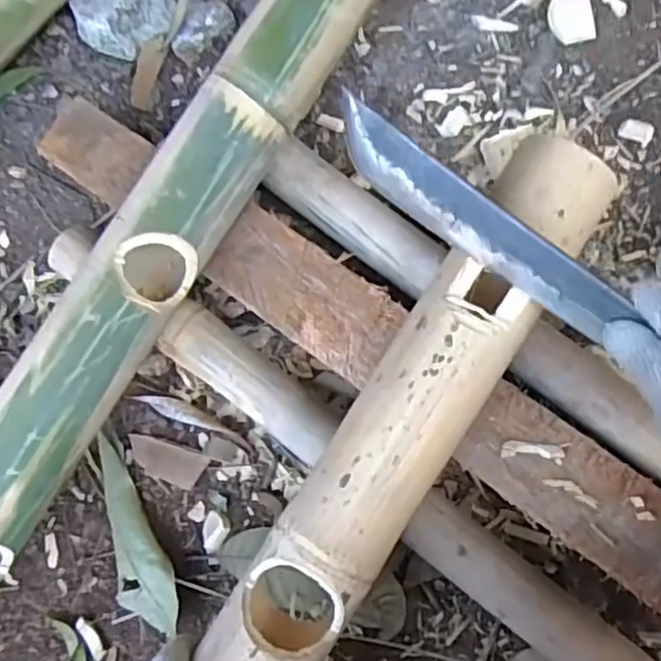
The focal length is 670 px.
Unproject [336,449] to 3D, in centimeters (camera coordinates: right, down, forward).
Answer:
(0.4, 7.4, 42.0)

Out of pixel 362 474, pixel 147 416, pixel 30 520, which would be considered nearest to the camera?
pixel 362 474

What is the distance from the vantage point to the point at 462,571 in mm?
452

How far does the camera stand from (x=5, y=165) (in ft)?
1.976

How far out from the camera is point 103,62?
0.602m

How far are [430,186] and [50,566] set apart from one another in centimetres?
41.9

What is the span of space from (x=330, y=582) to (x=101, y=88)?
0.458 metres

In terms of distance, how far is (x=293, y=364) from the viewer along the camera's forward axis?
0.541m

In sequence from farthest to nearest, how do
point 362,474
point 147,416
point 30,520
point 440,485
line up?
point 147,416
point 440,485
point 30,520
point 362,474

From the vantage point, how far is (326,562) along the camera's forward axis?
0.395 metres

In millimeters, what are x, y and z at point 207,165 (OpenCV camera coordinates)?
(-81, -109, 453)

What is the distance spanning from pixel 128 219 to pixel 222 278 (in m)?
0.081

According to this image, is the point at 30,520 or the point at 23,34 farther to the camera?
the point at 23,34

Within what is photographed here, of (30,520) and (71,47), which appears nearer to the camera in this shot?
(30,520)

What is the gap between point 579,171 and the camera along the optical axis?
0.408 m

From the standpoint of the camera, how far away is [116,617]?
1.736 ft

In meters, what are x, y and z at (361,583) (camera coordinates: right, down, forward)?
(0.019, 0.152, 0.402)

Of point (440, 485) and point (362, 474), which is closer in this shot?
point (362, 474)

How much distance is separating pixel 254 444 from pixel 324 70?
11.21 inches

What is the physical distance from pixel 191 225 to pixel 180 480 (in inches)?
8.28

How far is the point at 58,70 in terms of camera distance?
1.984ft

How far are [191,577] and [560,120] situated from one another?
46.2 centimetres

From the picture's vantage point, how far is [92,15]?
57.0 cm
